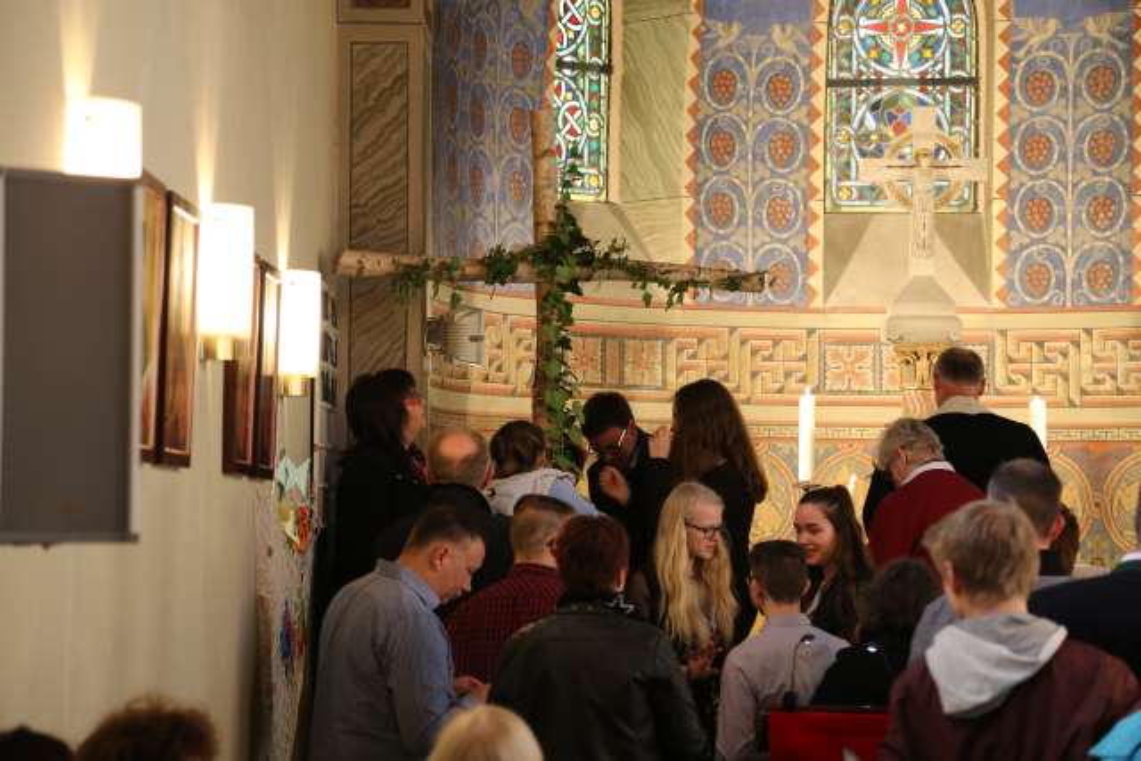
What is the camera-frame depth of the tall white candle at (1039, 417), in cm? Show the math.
Opposite edges: (1041, 396), (1042, 444)
Real size across the line of sight ≈ 29.7 cm
Apparent size = √((1042 - 1041)² + (444 - 396)²) = 48 px
Focal length ≈ 2880 px
Distance = focal length × real size / apparent size = 2880 × 29.7 / 48 = 1782.0 cm
